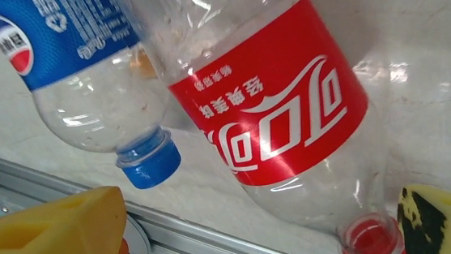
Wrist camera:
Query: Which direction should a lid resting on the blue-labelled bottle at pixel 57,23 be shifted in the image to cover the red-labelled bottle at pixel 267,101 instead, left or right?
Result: right
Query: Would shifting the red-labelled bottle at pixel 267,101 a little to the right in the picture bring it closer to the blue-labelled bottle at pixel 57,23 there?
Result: no
